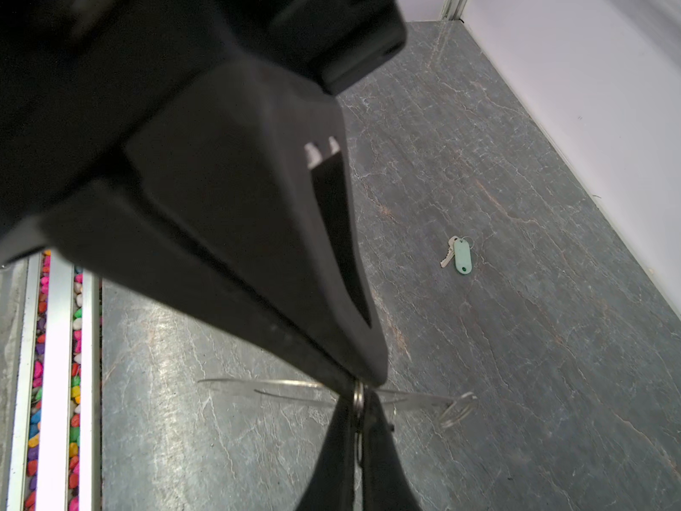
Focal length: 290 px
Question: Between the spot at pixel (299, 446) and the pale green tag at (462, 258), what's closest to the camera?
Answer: the spot at pixel (299, 446)

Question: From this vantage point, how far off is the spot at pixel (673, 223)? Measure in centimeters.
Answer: approximately 39.2 centimeters

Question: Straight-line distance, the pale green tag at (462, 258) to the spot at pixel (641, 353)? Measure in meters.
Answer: approximately 0.257 meters

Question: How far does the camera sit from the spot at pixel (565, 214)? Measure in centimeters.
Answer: approximately 43.9 centimeters

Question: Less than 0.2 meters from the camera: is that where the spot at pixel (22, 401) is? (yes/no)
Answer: no

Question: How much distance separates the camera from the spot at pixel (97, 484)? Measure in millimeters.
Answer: approximately 260 millimeters

